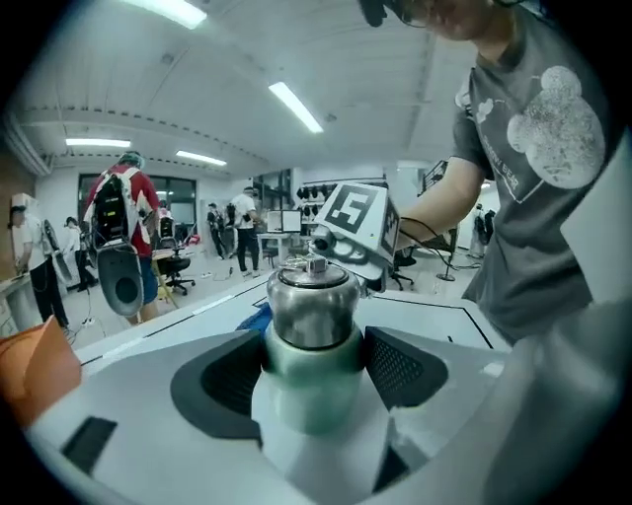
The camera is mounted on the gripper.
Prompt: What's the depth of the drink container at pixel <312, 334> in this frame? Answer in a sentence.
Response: It's 0.07 meters away.

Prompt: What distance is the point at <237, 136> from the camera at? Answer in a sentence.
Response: I'd say 2.45 meters.

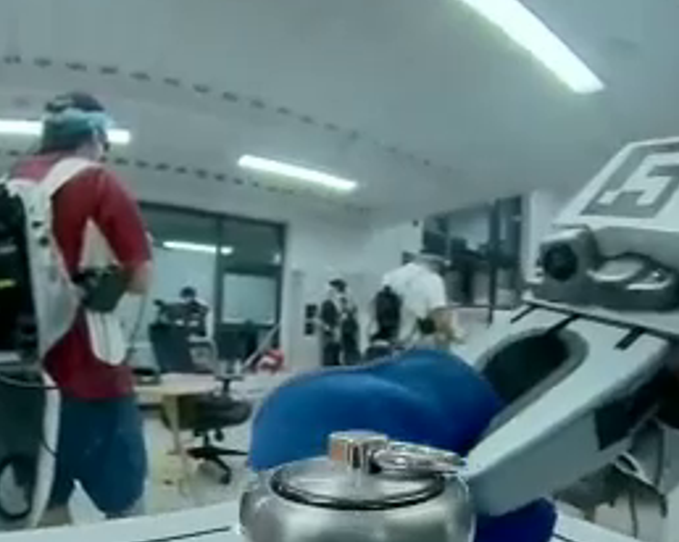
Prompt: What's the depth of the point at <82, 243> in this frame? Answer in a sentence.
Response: It's 1.03 meters away.

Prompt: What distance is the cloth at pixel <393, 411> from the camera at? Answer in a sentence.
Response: I'd say 0.13 meters.

